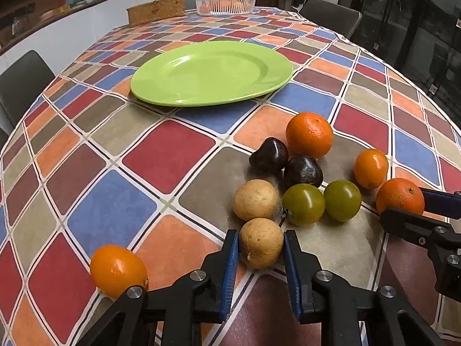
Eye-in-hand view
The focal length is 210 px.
**Taking image rows numbered from the bottom, is the row of the orange at (310, 134) minus the row of the small brown round fruit at (262, 238) negative or positive?**
positive

**Sorting items by how far they are from the camera, farthest first, does the small brown round fruit at (262, 238) come after the orange at (310, 134)?**
yes

**If this photo were cut into a left photo and a right photo, which one, right or left, would the orange at (310, 134) mostly be missing from?**
left

